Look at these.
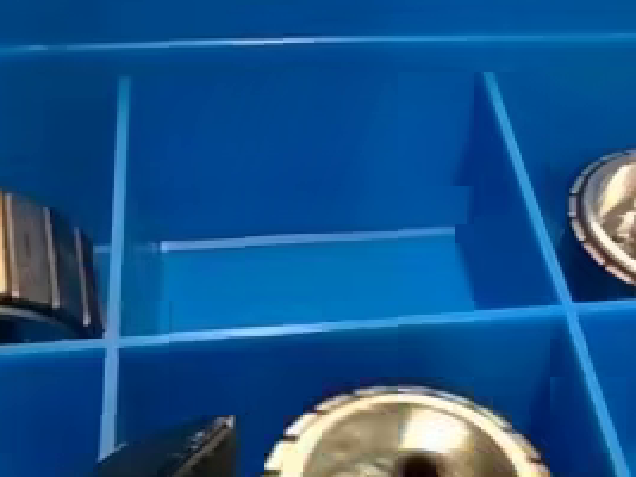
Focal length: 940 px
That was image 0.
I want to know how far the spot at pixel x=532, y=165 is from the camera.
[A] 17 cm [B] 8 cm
A
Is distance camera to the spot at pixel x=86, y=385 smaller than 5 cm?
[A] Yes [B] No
B
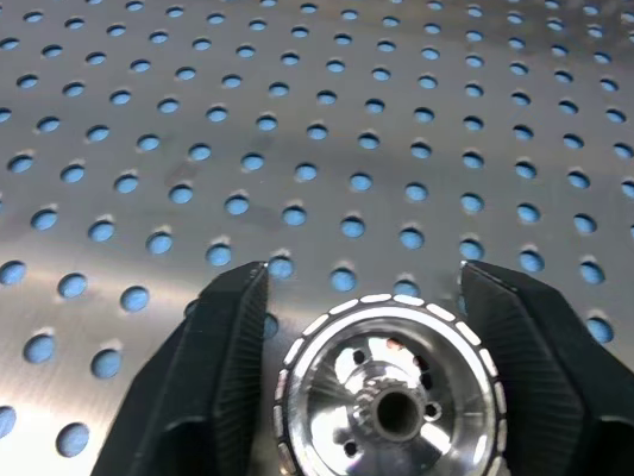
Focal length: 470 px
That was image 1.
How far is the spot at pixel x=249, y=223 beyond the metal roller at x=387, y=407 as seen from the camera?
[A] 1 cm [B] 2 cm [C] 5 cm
C
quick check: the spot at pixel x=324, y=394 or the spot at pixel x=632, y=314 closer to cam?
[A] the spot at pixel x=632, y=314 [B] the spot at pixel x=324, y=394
B
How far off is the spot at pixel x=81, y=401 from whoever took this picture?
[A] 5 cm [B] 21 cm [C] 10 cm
C
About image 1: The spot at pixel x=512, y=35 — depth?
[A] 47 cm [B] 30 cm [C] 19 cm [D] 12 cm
C
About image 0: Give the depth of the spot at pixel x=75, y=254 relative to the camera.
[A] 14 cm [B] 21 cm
A
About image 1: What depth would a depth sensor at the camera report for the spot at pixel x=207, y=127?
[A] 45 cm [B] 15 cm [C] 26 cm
B
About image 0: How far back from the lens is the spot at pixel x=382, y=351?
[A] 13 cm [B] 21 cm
A
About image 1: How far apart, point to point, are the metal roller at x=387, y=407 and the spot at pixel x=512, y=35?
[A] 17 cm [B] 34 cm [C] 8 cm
A
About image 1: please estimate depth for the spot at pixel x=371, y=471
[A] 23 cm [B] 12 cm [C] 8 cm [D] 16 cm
C
